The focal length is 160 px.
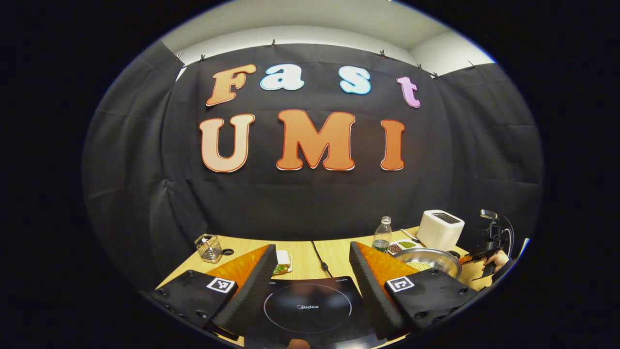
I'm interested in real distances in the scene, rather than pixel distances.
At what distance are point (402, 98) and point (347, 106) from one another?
0.376m

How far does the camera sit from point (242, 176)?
0.647 m

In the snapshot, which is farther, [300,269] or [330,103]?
[330,103]

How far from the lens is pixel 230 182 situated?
646 millimetres

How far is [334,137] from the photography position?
65.3 centimetres

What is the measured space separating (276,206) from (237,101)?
2.007 ft

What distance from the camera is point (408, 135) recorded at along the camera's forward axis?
2.206ft

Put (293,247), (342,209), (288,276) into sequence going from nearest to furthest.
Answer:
(288,276)
(293,247)
(342,209)

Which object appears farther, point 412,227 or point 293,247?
point 412,227

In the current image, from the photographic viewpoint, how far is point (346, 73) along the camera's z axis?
2.118ft

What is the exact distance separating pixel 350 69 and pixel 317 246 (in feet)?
3.424

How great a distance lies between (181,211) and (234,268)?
790 mm

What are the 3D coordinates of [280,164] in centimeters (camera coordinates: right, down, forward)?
(-12.4, -5.5, 65.4)

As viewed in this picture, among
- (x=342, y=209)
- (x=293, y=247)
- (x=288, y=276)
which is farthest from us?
(x=342, y=209)

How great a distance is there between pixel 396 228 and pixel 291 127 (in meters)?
0.800

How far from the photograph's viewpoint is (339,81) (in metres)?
0.644

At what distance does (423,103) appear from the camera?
0.662m

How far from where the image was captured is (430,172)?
67.6 centimetres

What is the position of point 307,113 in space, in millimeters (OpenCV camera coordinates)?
(-8, -319, 643)

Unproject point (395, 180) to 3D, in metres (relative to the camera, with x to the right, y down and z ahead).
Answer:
(0.425, 0.023, 0.688)

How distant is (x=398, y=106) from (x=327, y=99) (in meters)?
0.401

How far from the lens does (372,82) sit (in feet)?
2.125

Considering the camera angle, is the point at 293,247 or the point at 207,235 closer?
the point at 207,235
